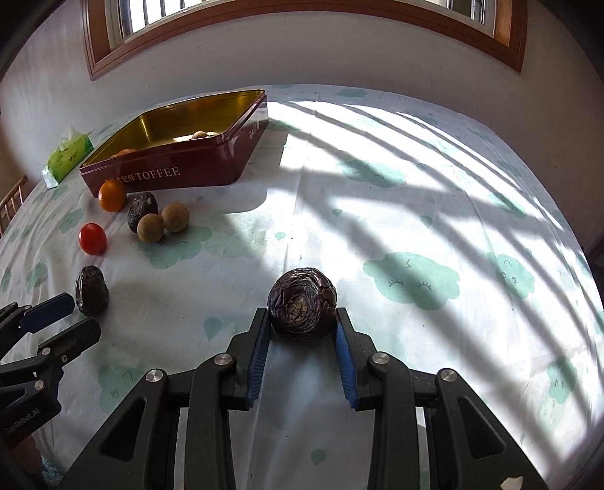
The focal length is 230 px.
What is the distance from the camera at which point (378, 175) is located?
210 mm

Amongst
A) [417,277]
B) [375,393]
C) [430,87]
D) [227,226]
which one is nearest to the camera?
[375,393]

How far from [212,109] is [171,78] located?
1.666ft

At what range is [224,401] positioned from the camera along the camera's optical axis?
6.3cm

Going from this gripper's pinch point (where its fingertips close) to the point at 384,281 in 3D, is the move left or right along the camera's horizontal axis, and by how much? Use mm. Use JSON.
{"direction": "right", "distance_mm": 52}

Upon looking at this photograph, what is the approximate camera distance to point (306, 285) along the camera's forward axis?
0.366 ft

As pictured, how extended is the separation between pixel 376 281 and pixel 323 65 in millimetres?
632

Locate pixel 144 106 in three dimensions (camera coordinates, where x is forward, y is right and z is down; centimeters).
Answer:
(58.2, -58.4, -55.9)

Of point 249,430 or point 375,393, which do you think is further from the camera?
point 249,430

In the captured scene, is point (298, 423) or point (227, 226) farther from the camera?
point (227, 226)

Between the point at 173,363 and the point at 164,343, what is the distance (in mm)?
15

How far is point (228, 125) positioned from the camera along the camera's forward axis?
0.298 meters

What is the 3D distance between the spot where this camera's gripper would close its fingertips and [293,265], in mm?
36

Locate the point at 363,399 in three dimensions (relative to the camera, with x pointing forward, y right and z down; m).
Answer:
(0.063, 0.021, 0.047)

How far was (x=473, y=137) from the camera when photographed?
0.315 metres

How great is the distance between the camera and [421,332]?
0.119m

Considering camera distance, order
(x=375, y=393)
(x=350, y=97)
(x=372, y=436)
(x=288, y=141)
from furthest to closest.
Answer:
(x=350, y=97) → (x=288, y=141) → (x=372, y=436) → (x=375, y=393)

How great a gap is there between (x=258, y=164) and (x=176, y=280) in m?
0.144

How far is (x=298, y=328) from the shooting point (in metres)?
0.106

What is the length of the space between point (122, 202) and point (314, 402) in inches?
9.95

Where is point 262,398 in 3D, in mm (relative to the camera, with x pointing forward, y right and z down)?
(100, -19, 73)

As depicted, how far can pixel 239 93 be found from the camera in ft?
0.893

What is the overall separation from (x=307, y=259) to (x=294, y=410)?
3.68 inches

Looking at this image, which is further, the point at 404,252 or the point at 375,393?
the point at 404,252

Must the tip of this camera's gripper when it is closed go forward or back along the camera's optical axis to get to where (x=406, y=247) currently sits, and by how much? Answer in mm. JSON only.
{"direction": "forward", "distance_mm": 28}

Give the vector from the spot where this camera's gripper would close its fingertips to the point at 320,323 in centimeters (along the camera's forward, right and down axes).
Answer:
(-2.5, 0.8, -0.5)

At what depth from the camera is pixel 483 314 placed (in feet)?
0.397
